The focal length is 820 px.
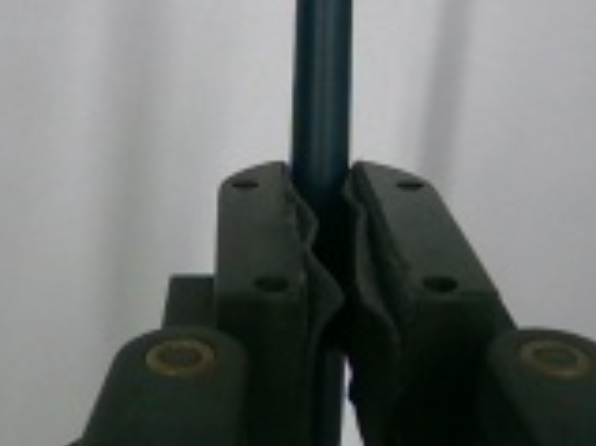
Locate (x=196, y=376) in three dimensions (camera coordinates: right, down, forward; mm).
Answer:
(-9, 14, 71)

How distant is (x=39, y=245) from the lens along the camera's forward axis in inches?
6.55

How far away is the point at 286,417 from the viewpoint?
8.3 cm

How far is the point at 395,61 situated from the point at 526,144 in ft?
0.110

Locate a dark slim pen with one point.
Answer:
[324,1]

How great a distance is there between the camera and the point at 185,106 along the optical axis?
170 mm

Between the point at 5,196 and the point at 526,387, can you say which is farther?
the point at 5,196

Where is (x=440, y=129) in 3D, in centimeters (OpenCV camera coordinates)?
(3.0, -2.0, 17.6)

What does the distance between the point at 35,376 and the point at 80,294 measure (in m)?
0.020

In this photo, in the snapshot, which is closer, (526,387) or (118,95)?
(526,387)

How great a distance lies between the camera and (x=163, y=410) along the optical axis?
6.7 cm

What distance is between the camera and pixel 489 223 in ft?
0.582

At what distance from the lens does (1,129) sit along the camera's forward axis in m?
0.165

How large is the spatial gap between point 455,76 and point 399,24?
1.6 centimetres

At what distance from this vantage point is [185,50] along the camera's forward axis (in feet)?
0.557

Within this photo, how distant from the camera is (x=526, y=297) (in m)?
0.179

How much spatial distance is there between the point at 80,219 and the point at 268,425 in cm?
9.7
